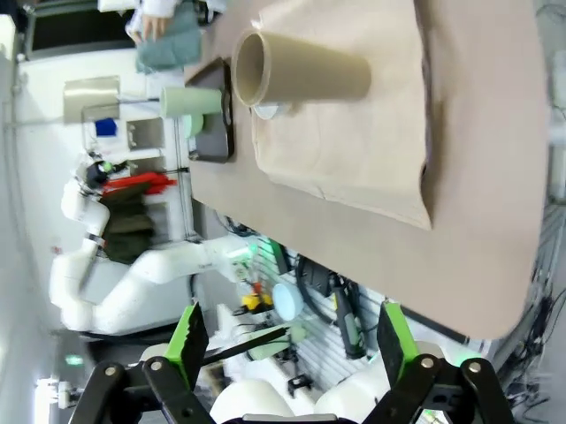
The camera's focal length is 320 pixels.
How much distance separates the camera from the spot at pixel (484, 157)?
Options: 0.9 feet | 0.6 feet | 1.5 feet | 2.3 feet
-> 0.9 feet
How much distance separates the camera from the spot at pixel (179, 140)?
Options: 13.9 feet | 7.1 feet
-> 13.9 feet
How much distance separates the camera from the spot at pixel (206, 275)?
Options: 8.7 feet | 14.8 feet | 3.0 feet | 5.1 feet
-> 14.8 feet
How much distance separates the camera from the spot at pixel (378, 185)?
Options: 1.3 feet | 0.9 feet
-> 1.3 feet
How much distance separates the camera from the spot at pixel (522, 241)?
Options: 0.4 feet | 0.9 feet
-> 0.9 feet
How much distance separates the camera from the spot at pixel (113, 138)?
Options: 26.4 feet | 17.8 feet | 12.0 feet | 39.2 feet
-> 12.0 feet
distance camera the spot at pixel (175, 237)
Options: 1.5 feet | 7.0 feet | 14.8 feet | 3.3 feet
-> 14.8 feet
